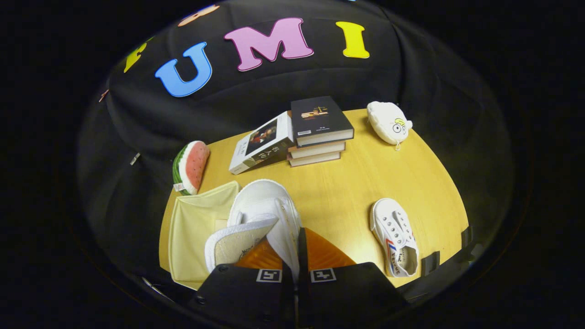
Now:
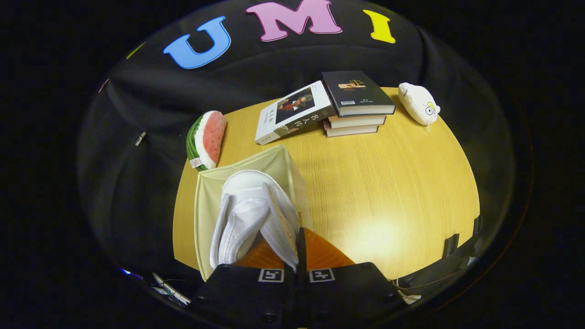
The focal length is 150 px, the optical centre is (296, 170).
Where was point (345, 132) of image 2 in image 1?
[308, 161]
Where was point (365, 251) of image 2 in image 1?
hidden
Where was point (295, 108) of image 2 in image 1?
[261, 140]
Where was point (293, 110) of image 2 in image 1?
[259, 143]
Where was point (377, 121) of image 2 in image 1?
[338, 148]
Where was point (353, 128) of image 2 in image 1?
[315, 156]
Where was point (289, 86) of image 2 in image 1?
[262, 117]
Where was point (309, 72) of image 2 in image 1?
[282, 100]
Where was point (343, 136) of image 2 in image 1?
[306, 165]
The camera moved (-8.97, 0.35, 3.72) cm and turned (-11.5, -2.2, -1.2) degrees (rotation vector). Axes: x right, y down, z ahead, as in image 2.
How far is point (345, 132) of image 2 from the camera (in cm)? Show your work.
Match in image 1: (308, 161)
Lens distortion: too large to triangulate
Estimated depth ≈ 41.3 cm
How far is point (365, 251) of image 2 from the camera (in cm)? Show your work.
Match in image 1: hidden, so can't triangulate
Estimated depth ≈ 26.6 cm
